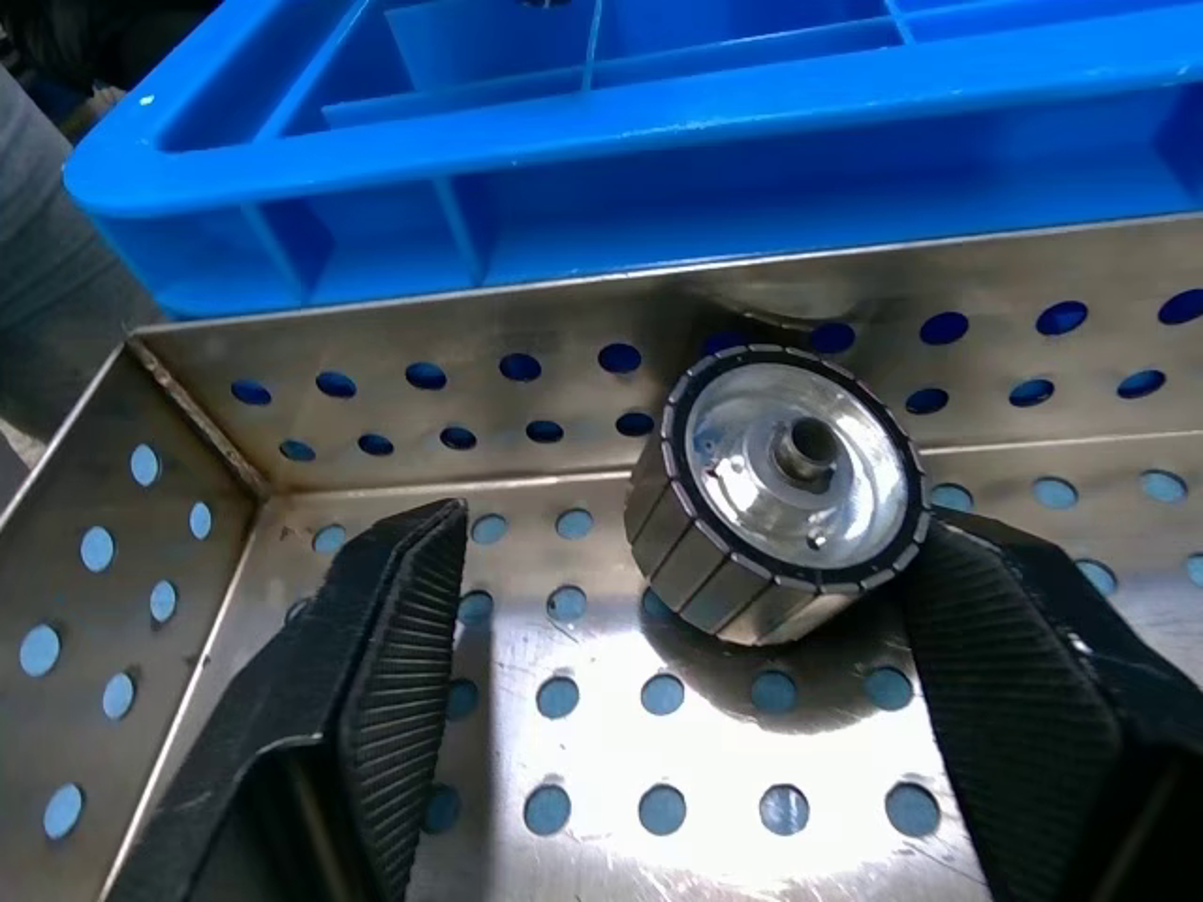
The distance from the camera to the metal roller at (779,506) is 8.9 cm.
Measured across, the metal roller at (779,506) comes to 3.9 cm.
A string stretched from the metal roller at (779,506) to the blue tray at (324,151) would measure 7.2 cm.
